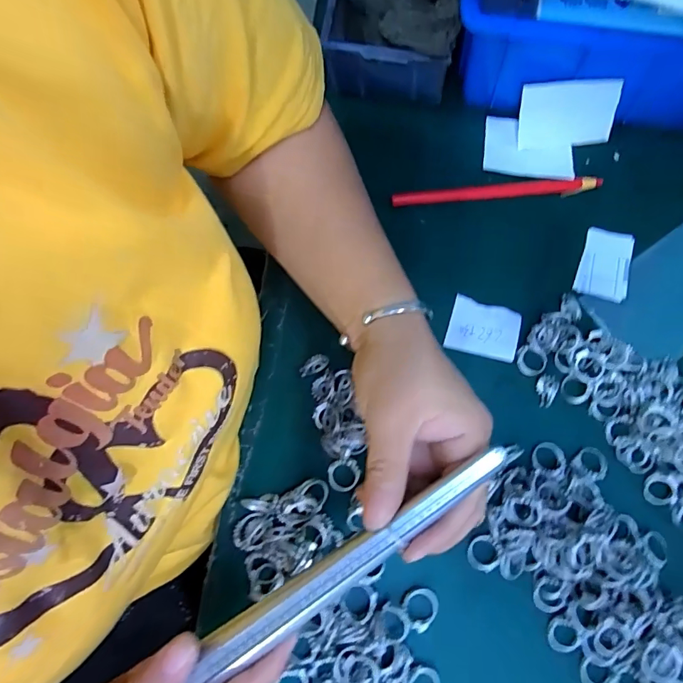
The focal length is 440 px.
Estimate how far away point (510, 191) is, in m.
0.35
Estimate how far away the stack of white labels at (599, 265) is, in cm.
34.3
